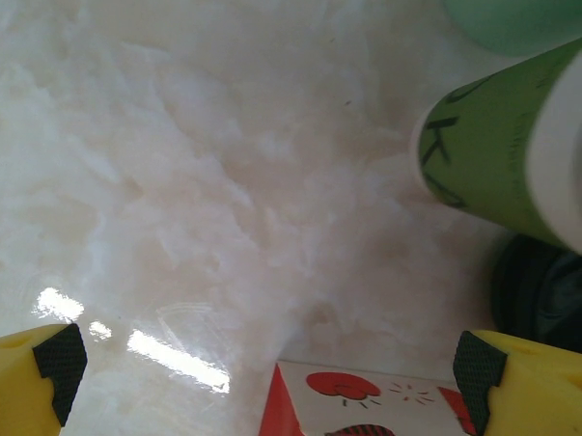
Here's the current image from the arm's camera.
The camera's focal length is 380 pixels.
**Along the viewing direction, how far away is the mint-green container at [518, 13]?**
Its depth is about 6.7 inches.

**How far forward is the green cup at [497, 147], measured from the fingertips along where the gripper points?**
2.3 inches in the pointing direction.

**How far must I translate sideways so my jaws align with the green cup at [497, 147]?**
I'd say 3.1 inches to the right.

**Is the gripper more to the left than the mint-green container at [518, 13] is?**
Yes

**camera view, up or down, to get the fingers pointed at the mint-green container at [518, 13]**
Direction: up.

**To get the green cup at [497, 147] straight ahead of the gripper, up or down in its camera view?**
Looks like up.

